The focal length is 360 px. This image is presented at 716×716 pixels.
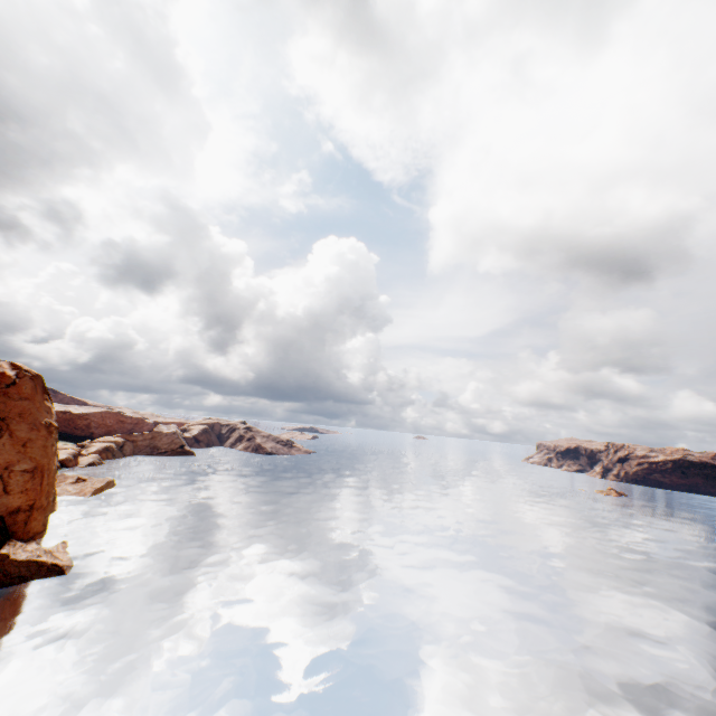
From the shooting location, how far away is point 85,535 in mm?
42500

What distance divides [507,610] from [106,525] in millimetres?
48280

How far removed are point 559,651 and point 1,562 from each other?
152 feet

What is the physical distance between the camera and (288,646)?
2570 cm

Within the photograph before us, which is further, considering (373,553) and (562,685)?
(373,553)

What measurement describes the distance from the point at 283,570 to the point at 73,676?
19.3m

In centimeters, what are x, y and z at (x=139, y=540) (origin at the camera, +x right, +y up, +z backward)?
(-2577, -2156, -4219)

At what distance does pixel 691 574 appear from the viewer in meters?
47.2

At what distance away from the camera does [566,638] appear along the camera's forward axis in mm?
29797

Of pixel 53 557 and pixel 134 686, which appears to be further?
pixel 53 557

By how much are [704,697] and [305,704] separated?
26753 millimetres

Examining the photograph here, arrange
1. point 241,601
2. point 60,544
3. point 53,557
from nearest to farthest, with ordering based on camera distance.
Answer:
point 241,601, point 53,557, point 60,544

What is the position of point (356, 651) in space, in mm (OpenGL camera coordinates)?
(-121, -21123, -25750)

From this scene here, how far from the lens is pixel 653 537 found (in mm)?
63719

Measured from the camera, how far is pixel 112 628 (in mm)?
26000

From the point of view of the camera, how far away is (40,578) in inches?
1251

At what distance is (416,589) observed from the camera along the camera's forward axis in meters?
36.2

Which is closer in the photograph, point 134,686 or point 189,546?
point 134,686

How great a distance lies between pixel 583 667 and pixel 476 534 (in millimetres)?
30790

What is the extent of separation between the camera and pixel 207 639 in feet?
84.0

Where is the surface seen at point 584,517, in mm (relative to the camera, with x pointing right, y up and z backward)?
(47382, -33343, -74875)

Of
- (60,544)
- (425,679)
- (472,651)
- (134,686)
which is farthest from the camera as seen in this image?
(60,544)

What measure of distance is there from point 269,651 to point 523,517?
198ft
